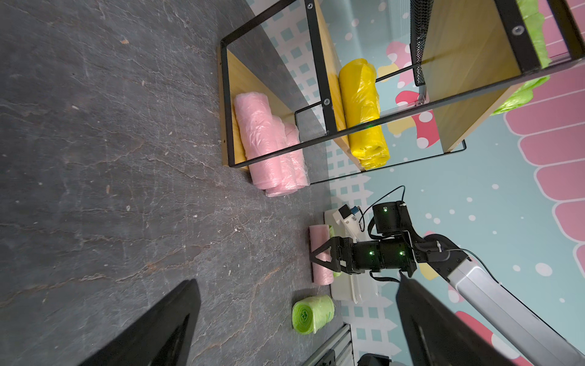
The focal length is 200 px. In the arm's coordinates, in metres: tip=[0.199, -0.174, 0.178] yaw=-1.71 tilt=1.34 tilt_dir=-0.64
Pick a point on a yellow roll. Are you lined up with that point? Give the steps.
Yellow roll: at (360, 98)
Where the gripper would land if it went straight down: (104, 301)
Offset right in the image ≈ 0.121 m
Offset up in the image ≈ 0.240 m
Image right, in the arm's axes = (cos(yaw), sin(yaw)) = (cos(-1.71), sin(-1.71)) = (-0.139, -0.990)
Image up, in the arm's axes = (-sin(yaw), cos(yaw)) = (0.990, -0.139)
Move = offset right · image right + offset up · image up = 0.121 · (-0.139, -0.990) + 0.240 · (0.990, -0.139) = (0.221, -0.153) m
Goal = tip + move = (0.199, -0.174) + (0.221, -0.153) = (0.420, -0.327) m
Distance to move = √(0.221² + (-0.153)²) = 0.269 m
Lined up (within 0.02 m)? 0.269 ≥ 0.02, so no
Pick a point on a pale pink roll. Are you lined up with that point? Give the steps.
Pale pink roll: at (317, 230)
Where the gripper would land if it went straight down: (104, 301)
Offset right in the image ≈ 0.386 m
Offset up in the image ≈ 0.161 m
Image right, in the arm's axes = (cos(yaw), sin(yaw)) = (cos(-1.71), sin(-1.71)) = (-0.139, -0.990)
Image up, in the arm's axes = (-sin(yaw), cos(yaw)) = (0.990, -0.139)
Move = offset right · image right + offset up · image up = 0.386 · (-0.139, -0.990) + 0.161 · (0.990, -0.139) = (0.106, -0.405) m
Goal = tip + move = (0.199, -0.174) + (0.106, -0.405) = (0.305, -0.579) m
Distance to move = √(0.106² + (-0.405)²) = 0.419 m
Lined up (within 0.02 m)? 0.419 ≥ 0.02, so no
